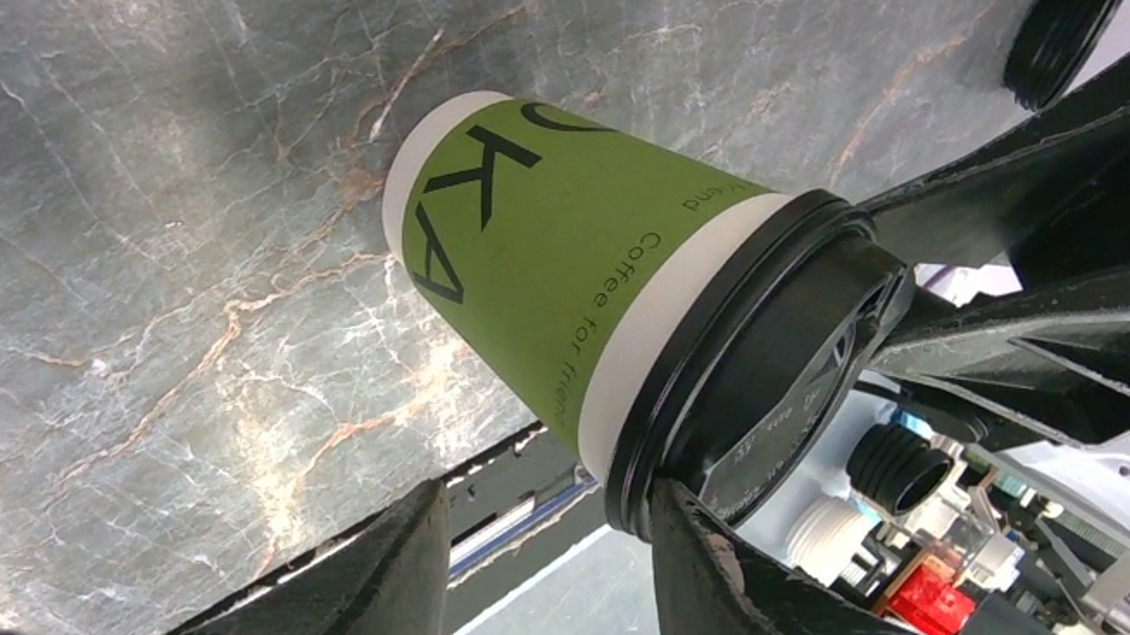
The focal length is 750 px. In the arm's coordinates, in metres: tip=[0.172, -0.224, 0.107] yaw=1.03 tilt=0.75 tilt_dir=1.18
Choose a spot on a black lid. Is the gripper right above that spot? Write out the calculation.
Black lid: at (796, 309)
Going straight down, the gripper lands at: (297, 274)
Offset right in the picture ≈ 0.042 m
Offset up in the picture ≈ 0.035 m, ignoring height (the point only appears below the landing spot because of the viewpoint)
Picture right, in the arm's axes = (cos(yaw), sin(yaw)) = (cos(1.03), sin(1.03)) = (0.515, 0.857)
Picture up, in the arm's axes = (-sin(yaw), cos(yaw)) = (-0.857, 0.515)
Move = offset right · picture right + offset up · picture up = 0.042 · (0.515, 0.857) + 0.035 · (-0.857, 0.515) = (-0.008, 0.054) m
Target = tip + move = (0.172, -0.224) + (-0.008, 0.054) = (0.164, -0.170) m
Distance to move = √((-0.008)² + 0.054²) = 0.055 m
Lined up (within 0.02 m)? 0.055 ≥ 0.02, so no
